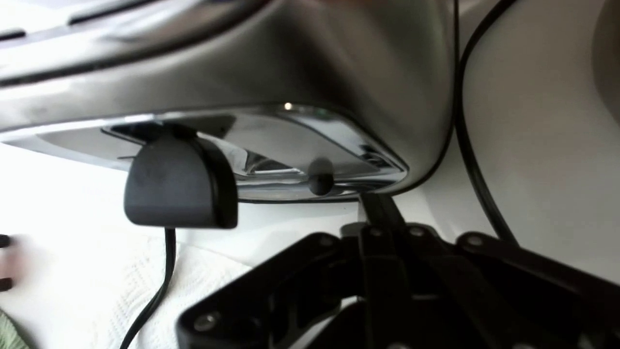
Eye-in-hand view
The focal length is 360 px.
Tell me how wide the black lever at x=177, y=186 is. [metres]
Approximately 0.035 m
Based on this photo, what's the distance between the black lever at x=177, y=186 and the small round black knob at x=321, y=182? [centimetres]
Approximately 8.6 cm
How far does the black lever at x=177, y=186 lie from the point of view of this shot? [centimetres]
Approximately 10.7 cm
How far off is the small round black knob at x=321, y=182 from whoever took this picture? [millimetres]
Approximately 179 mm
